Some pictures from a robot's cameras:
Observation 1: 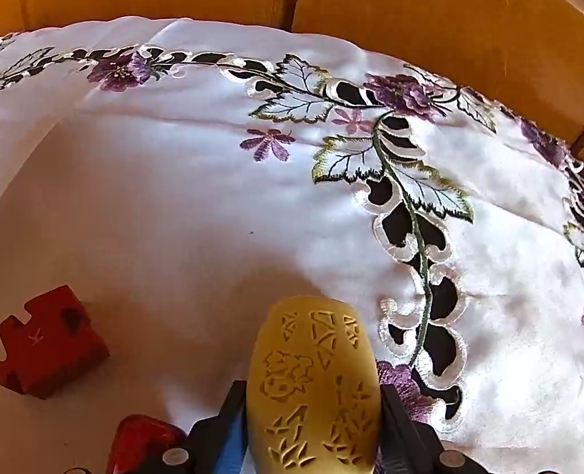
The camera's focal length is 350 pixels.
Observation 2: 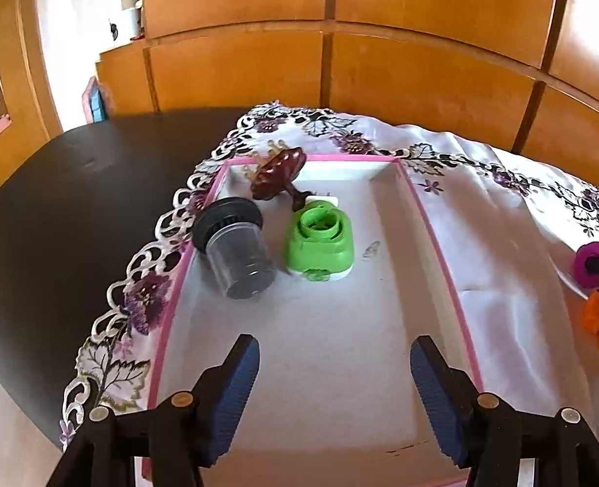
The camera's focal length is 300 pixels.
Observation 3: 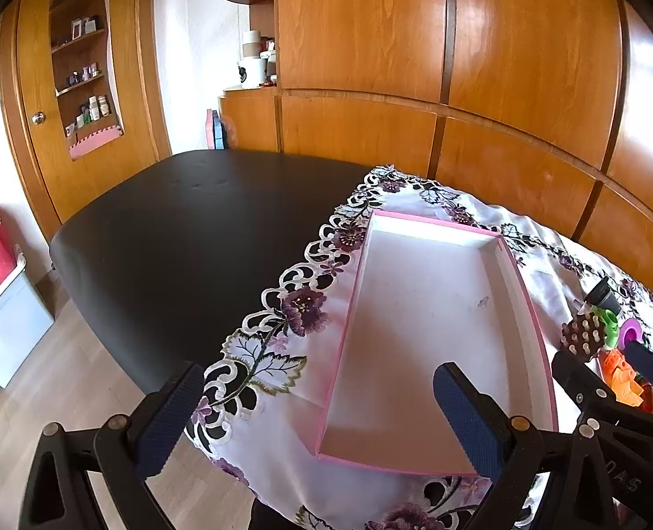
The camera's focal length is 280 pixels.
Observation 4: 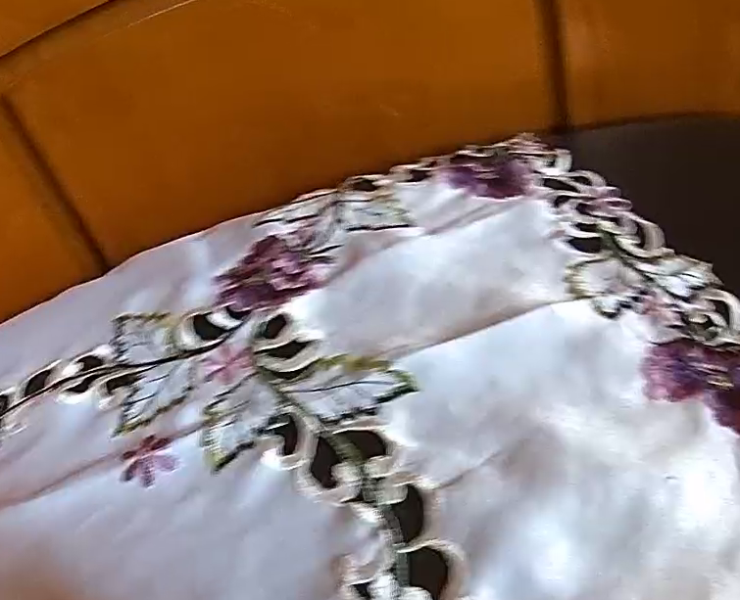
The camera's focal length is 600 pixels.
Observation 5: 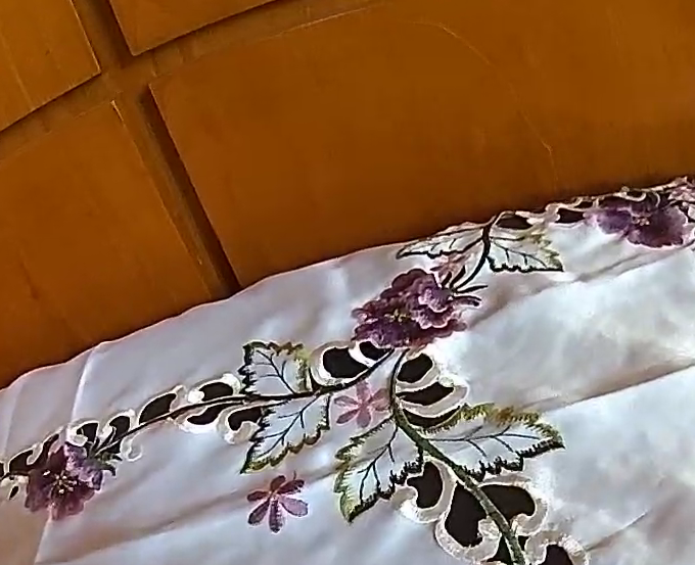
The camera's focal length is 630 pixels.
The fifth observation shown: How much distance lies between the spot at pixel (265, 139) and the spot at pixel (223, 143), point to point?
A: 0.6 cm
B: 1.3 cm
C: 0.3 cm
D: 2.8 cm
D

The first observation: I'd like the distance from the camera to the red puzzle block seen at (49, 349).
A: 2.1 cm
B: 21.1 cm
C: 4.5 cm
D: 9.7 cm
D

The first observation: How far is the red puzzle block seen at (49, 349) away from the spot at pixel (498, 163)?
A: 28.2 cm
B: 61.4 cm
A

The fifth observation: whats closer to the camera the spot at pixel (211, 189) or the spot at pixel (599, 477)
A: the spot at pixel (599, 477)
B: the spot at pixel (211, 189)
A

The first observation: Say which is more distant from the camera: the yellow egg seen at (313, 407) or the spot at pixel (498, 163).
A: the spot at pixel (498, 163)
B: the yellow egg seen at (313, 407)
A

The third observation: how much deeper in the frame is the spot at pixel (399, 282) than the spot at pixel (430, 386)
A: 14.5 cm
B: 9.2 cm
B

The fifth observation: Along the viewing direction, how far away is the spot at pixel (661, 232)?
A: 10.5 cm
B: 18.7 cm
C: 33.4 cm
C

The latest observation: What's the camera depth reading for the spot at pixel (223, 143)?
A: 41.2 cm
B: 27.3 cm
A

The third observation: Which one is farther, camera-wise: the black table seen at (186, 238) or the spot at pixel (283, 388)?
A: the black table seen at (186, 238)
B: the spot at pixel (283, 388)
A

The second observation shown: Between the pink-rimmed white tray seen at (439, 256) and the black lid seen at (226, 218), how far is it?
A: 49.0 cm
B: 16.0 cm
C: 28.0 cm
B

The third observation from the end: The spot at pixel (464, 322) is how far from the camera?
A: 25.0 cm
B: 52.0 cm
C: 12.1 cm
A

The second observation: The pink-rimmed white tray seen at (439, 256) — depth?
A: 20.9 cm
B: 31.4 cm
A

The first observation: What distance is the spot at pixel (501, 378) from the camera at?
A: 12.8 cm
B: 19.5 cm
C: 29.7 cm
A

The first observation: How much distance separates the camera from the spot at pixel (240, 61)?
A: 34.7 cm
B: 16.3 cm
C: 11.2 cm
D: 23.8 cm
D

